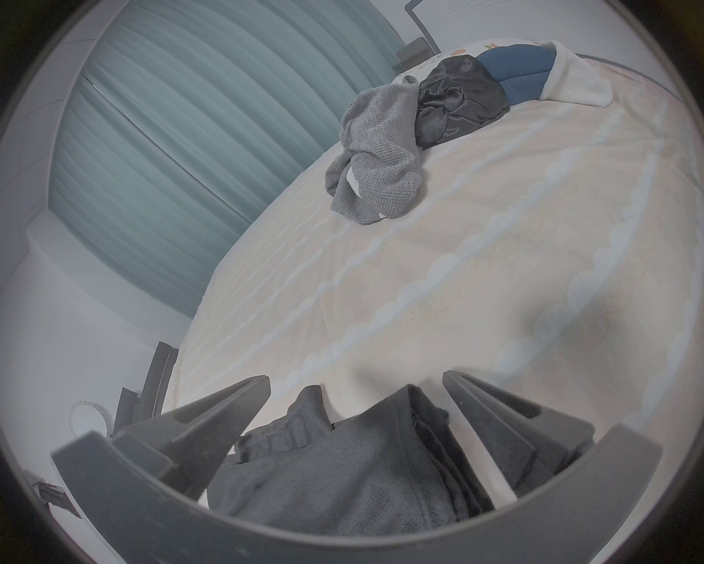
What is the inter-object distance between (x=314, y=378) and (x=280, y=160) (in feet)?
4.63

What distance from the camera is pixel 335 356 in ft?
0.50

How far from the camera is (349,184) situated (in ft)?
0.80

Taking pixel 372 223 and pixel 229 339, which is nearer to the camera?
pixel 372 223

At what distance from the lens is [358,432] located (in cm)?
9.0

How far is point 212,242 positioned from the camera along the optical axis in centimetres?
140.6

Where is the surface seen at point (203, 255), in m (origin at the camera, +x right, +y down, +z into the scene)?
(-1.356, -0.241, 1.466)

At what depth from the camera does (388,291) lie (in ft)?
0.50

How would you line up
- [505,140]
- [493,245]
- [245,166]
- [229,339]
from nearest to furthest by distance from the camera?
[493,245] → [505,140] → [229,339] → [245,166]

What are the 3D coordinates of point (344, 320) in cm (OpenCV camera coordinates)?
(-0.6, 3.4, 16.8)

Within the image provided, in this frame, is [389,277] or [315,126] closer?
[389,277]

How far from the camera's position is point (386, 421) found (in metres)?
0.09

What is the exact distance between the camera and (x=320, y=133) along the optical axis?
106.0cm

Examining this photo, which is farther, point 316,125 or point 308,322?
point 316,125

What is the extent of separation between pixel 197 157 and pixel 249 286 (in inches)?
52.36

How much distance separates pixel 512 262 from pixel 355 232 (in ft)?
0.57

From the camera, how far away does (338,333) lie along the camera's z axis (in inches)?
6.47

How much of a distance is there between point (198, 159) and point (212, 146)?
141 mm

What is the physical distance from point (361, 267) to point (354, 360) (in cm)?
9.1

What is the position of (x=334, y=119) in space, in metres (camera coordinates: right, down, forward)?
(-0.112, -1.058, 1.012)

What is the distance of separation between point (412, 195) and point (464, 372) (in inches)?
6.40

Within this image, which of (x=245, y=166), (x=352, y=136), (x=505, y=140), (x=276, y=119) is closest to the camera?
(x=505, y=140)

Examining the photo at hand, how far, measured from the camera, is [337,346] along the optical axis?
0.16 metres
